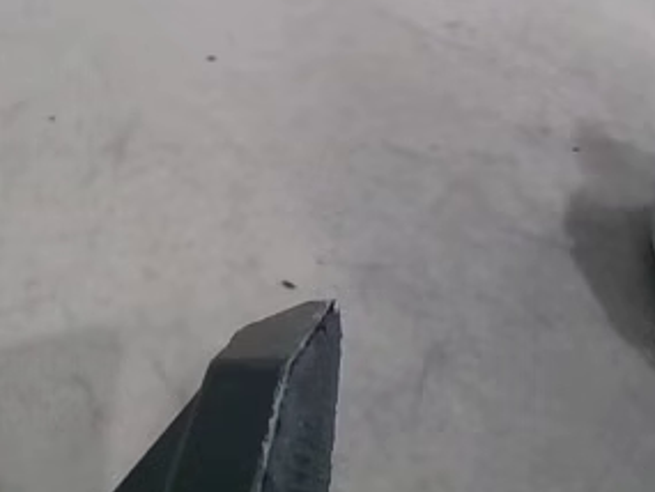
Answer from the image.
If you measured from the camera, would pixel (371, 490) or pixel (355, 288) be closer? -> pixel (371, 490)
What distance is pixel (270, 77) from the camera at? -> ~23.0 centimeters
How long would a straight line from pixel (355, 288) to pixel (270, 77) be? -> ~7.2 centimeters
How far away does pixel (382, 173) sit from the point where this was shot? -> ~21.7 centimeters
